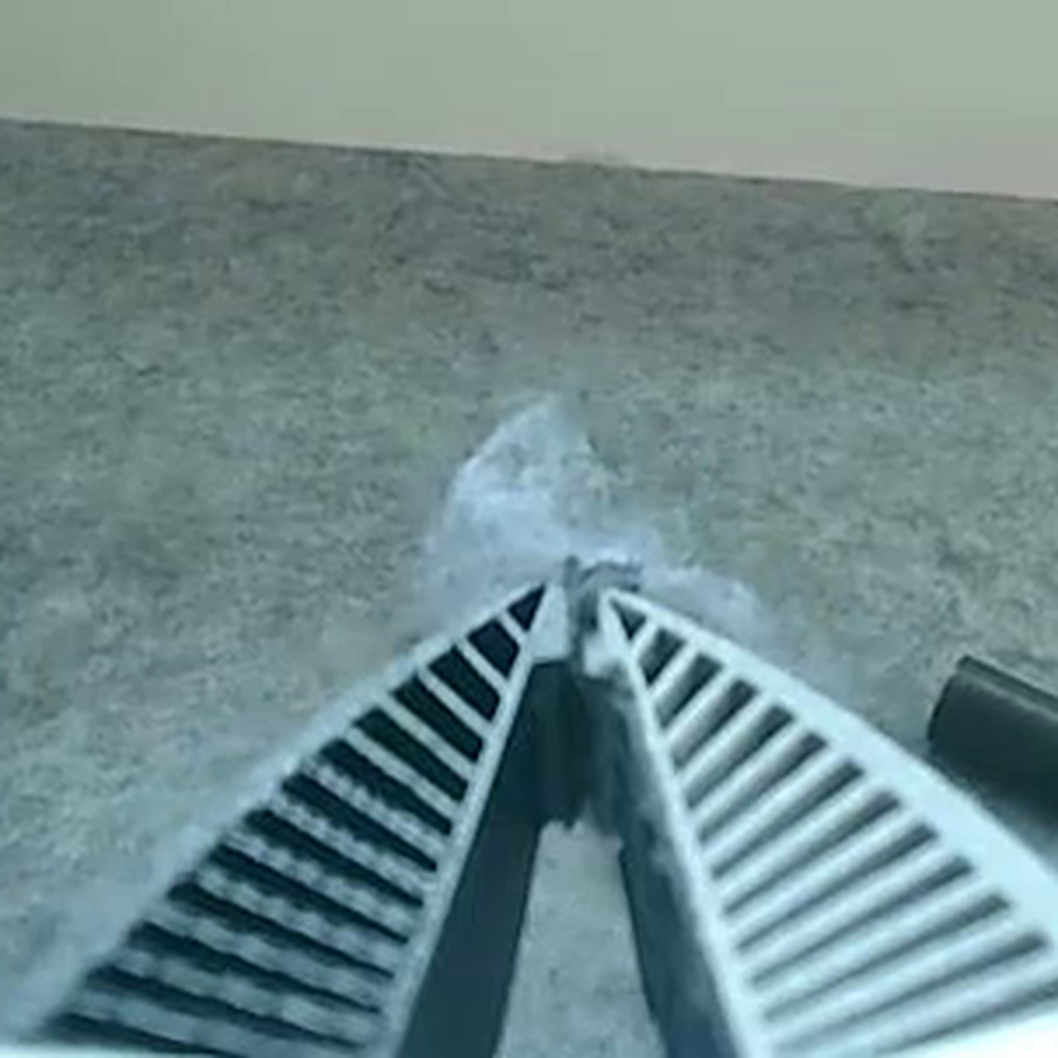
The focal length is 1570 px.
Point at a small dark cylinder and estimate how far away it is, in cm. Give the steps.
Location: (1003, 728)
Endpoints: (1006, 786), (1050, 691)
Apparent size = √((1050 - 1006)² + (786 - 691)²) = 105 px
Physical size ≈ 1.9 cm
Depth = focal length × physical size / apparent size = 1570 × 1.9 / 105 = 28.4 cm
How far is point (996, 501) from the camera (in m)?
0.37
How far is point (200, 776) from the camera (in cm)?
27.4
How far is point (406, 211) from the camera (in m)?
0.45
